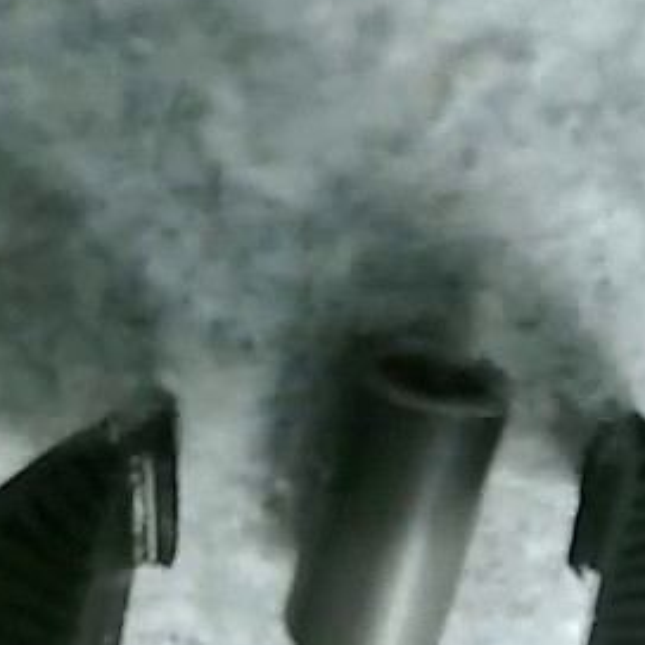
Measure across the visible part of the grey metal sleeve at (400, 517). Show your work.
True size ≈ 1.5 cm
Opposite edges: (324, 498), (471, 535)
Apparent size = √((471 - 324)² + (535 - 498)²) = 152 px
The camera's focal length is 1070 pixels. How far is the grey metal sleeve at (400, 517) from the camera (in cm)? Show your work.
Depth = focal length × true size / apparent size = 1070 × 1.5 / 152 = 10.6 cm
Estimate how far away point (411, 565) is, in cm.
10.8
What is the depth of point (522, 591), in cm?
12.6
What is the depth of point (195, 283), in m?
0.114
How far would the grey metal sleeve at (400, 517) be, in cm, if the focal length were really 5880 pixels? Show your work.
Depth = focal length × true size / apparent size = 5880 × 1.5 / 152 = 58.0 cm
